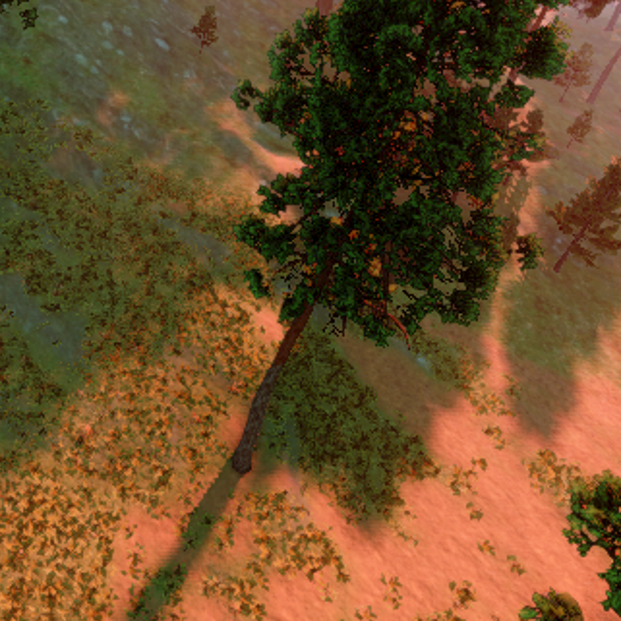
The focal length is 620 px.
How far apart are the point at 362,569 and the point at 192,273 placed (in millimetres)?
16356

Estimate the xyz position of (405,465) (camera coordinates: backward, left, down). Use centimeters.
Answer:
(-3121, -413, 718)

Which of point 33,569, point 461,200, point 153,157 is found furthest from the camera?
point 461,200

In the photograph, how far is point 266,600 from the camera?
23940mm

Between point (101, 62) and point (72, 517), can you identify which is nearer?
point (72, 517)

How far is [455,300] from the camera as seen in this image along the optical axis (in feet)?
60.0

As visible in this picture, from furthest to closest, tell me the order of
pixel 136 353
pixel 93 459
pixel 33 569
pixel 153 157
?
pixel 153 157 → pixel 136 353 → pixel 93 459 → pixel 33 569

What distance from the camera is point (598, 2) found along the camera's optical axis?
173 feet

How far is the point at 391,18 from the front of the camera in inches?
590

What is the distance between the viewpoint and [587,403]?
3871cm

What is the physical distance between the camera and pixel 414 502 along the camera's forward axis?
3000cm

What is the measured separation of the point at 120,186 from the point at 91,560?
21416 mm

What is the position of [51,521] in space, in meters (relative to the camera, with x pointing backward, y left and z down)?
(-22.65, 9.87, 8.00)

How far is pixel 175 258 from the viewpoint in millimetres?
33596

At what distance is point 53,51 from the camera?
123ft

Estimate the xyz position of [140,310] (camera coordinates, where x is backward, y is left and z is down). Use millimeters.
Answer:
(-30183, 8633, -3)

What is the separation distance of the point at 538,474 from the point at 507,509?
300 cm

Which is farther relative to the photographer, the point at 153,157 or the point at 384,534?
the point at 153,157

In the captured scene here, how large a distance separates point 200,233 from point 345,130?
71.0ft

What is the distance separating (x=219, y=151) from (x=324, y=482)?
907 inches

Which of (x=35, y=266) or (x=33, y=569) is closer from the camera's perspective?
(x=33, y=569)

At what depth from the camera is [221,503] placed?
25972 mm

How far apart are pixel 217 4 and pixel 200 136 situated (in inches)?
808
